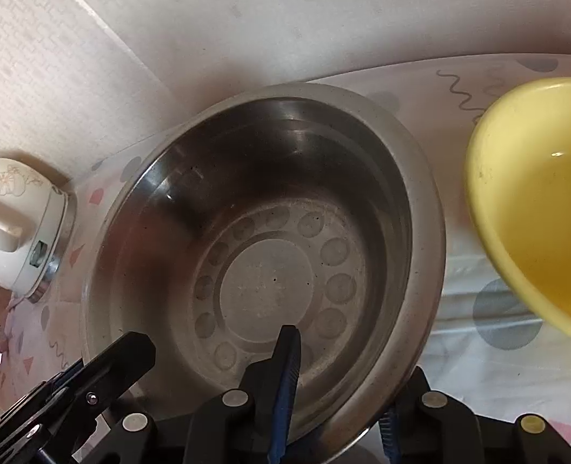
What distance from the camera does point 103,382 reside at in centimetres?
11.1

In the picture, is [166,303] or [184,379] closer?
[184,379]

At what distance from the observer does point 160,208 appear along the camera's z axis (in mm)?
187

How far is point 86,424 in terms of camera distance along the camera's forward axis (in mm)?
96

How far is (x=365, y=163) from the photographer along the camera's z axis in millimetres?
133

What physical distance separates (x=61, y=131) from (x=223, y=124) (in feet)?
0.97

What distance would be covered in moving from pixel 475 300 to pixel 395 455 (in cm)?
8.5

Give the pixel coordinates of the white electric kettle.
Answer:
(6,225)

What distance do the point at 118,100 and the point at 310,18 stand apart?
20.5 centimetres

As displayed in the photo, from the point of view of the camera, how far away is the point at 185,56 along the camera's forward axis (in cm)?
24.9

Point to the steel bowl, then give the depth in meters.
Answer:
[264, 257], 0.177 meters

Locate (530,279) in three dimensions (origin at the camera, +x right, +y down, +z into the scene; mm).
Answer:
(102, 19, 112)

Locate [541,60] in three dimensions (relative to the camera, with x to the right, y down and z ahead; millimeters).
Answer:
(169, -123, 155)

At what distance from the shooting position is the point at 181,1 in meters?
0.20

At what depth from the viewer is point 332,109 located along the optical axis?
0.14 m

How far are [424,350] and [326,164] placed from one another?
0.314 feet

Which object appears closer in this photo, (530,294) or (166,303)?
(530,294)

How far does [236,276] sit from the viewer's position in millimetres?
181

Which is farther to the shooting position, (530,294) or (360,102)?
(360,102)
